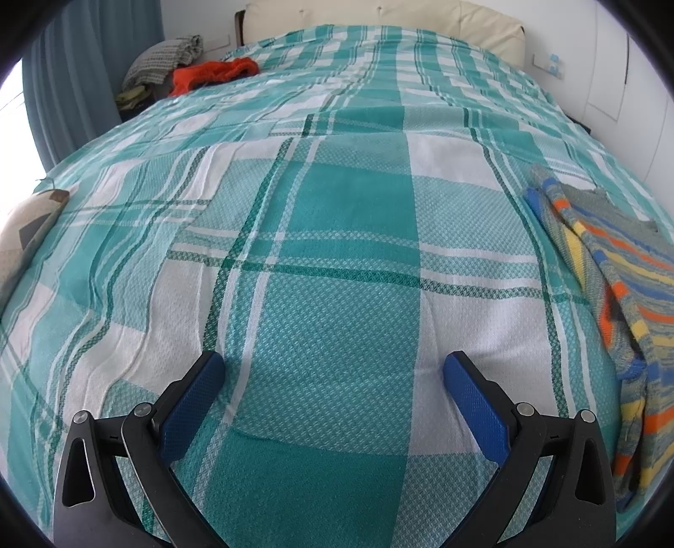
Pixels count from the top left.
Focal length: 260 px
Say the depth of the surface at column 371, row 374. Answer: 0.083 m
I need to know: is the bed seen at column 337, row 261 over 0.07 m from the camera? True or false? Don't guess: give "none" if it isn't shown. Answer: true
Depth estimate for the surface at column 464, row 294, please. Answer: 0.100 m
